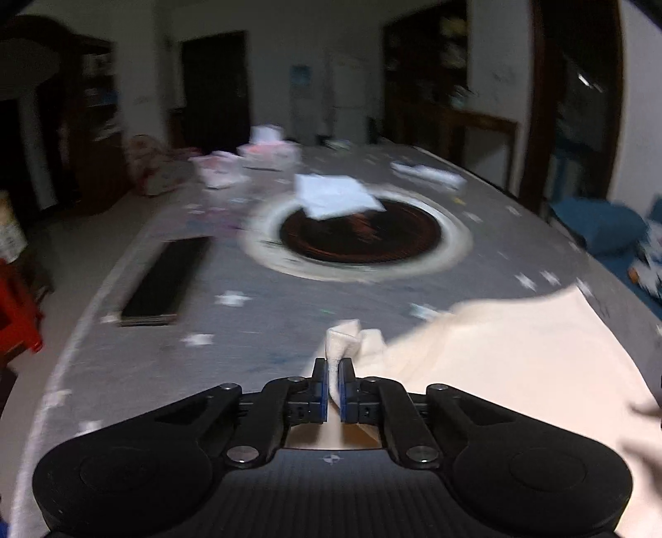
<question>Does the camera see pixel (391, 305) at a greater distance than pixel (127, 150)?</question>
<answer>no</answer>
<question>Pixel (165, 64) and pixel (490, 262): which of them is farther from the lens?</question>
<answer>pixel (165, 64)</answer>
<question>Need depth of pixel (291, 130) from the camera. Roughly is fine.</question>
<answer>4.2 m</answer>
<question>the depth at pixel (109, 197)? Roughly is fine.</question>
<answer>2.8 m</answer>
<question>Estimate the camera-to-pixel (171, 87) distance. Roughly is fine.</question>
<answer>3.2 m</answer>
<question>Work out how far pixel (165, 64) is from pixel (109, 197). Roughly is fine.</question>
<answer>2.0 m</answer>
